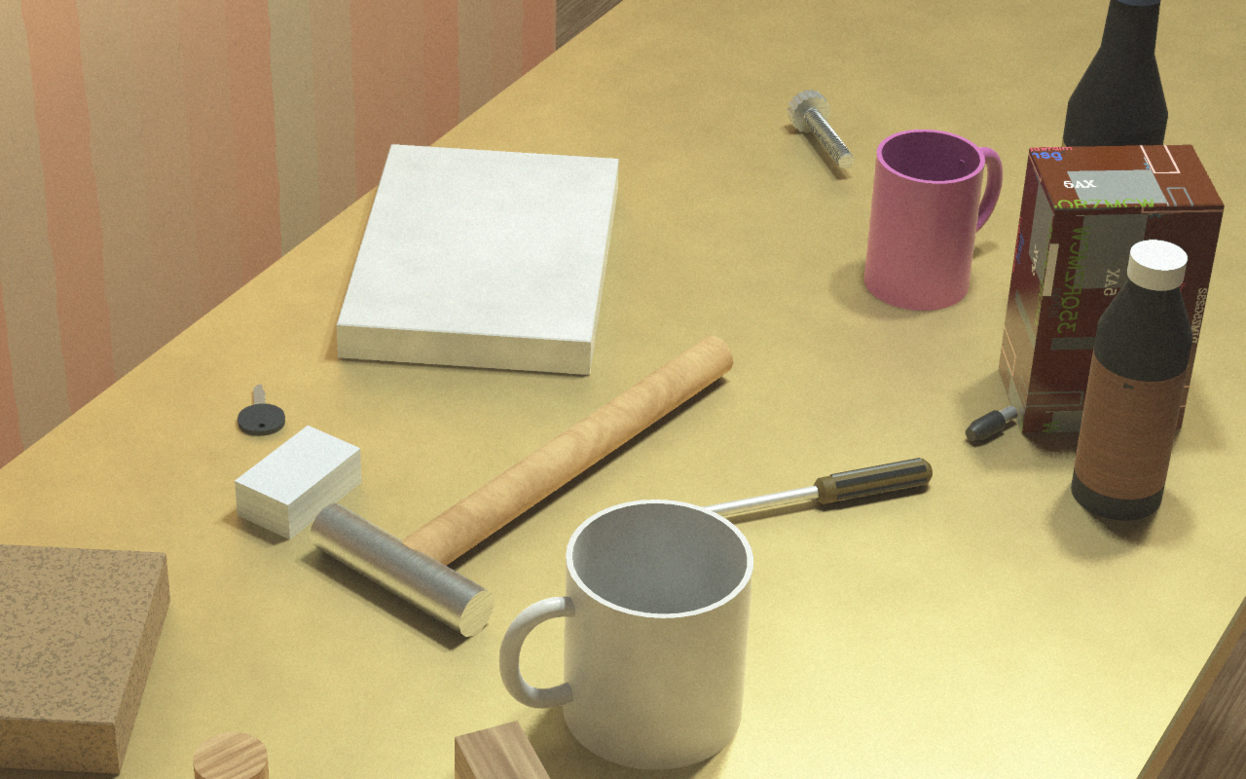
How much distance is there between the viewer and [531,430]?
1477mm

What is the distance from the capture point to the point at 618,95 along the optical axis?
71.25 inches

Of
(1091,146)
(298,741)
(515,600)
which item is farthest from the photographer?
(1091,146)

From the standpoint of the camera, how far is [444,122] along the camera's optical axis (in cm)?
222.5

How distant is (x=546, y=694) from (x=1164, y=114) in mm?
548

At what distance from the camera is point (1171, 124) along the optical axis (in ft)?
5.91

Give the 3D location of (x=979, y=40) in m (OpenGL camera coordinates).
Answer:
(0.267, 0.261, -1.897)

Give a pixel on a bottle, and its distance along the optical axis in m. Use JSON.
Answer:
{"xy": [1135, 389], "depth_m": 1.373}

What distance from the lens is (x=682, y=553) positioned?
1281 millimetres

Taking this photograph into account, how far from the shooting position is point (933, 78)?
184.5 cm

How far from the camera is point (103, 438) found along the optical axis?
1.46 m

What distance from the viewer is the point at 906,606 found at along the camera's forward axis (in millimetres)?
1357

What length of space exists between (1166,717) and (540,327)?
0.45 metres

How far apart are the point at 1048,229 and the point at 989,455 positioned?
14.1 cm

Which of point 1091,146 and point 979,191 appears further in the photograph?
point 979,191

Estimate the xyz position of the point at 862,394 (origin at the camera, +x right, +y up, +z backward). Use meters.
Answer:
(0.143, -0.003, -1.516)

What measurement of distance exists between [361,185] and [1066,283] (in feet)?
2.81

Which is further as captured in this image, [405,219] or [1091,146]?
[405,219]

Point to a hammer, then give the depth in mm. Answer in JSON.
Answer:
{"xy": [506, 497], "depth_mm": 1388}
